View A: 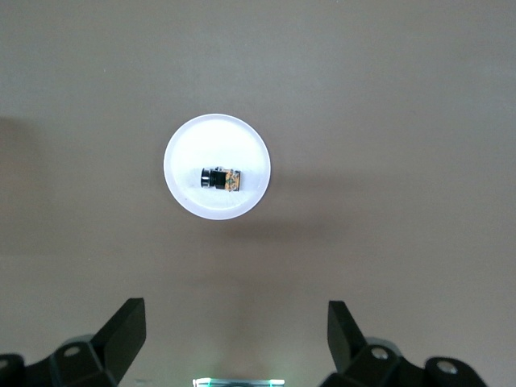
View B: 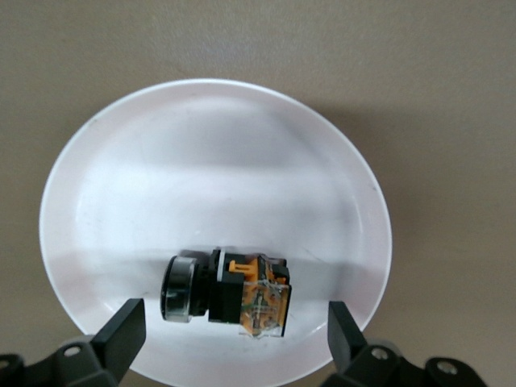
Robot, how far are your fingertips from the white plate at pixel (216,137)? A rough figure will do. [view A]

418 mm

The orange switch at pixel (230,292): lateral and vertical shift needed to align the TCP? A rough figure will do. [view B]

Left: 5 mm; up: 10 mm

